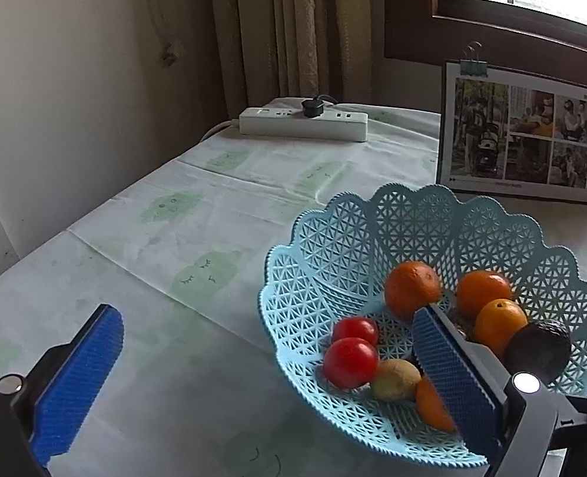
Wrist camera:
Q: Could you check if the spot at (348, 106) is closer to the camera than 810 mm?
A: Yes.
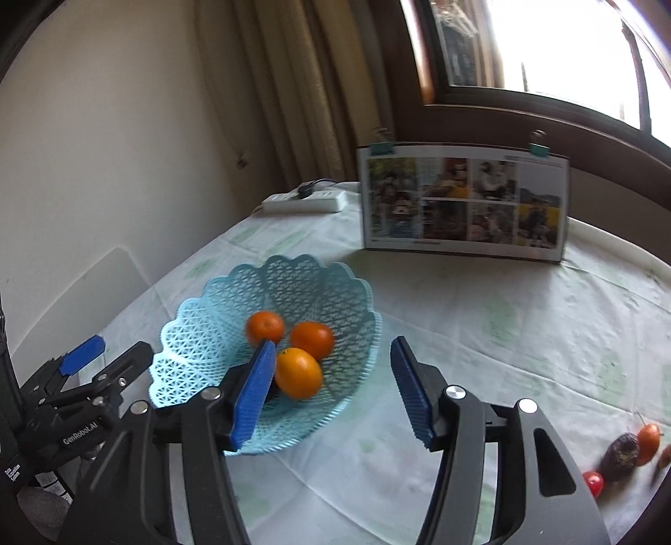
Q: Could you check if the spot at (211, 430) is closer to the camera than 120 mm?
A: Yes.
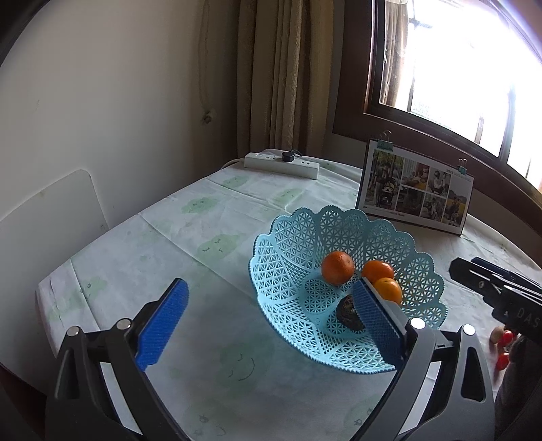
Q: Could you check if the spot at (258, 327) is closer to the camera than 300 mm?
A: Yes.
